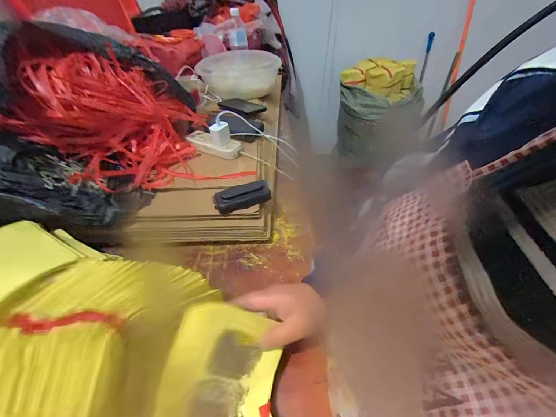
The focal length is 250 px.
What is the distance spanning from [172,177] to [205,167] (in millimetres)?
100

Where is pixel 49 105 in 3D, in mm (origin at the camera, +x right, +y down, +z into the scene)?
(-407, -183, 450)

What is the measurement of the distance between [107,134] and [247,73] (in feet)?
1.65

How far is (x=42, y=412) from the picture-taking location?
224 millimetres

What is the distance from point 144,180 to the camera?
508 millimetres

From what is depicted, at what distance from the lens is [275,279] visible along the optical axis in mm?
452

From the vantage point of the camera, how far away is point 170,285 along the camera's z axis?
305 mm

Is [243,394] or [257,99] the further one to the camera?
[257,99]

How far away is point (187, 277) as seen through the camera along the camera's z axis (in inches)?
12.24

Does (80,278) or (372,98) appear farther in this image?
(372,98)

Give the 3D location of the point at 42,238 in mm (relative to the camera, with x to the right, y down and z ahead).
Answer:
(-362, 45, 387)

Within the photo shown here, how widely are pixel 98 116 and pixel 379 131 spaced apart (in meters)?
1.22

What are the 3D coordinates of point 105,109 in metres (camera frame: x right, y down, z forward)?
(-0.333, -0.190, 0.488)

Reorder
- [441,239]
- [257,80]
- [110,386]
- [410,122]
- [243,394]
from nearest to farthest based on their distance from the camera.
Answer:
[441,239]
[110,386]
[243,394]
[257,80]
[410,122]

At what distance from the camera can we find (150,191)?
0.51 m

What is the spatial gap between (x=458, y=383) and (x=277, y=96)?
1047mm

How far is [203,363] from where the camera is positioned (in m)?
0.27

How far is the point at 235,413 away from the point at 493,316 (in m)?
0.28

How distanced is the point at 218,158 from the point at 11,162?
0.35 meters

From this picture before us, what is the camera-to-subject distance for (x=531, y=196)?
140 mm

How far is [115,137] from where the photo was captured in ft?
1.66

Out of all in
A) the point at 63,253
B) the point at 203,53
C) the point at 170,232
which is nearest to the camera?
the point at 63,253
